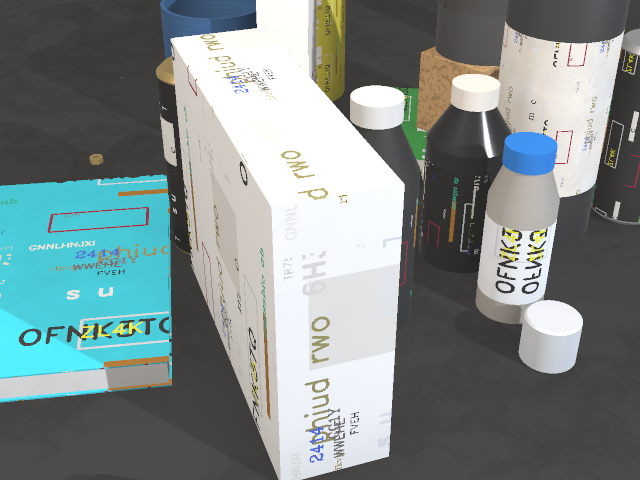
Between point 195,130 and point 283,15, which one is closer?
point 195,130

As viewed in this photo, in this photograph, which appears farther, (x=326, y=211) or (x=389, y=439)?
(x=389, y=439)

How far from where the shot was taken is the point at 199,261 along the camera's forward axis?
0.576 meters

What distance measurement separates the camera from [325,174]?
38.5 centimetres

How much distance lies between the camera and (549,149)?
51.1cm

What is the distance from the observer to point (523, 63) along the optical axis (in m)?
0.577

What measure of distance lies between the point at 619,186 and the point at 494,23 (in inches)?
6.29

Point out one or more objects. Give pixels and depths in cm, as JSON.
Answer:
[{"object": "box", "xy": [291, 248], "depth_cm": 37.7}]

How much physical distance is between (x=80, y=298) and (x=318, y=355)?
8.04 inches

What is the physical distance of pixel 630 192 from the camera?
2.109 feet

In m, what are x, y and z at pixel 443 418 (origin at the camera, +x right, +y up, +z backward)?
(0.068, -0.098, -0.491)

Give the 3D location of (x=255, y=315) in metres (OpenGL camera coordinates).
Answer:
(-0.031, -0.037, -0.434)

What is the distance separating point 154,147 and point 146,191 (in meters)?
0.111

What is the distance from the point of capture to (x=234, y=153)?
1.355 ft

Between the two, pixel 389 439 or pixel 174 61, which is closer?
pixel 389 439

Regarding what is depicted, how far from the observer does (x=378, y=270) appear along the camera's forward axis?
0.399 m

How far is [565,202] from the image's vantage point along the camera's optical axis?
0.619m

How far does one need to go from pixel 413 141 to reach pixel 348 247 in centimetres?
38.3
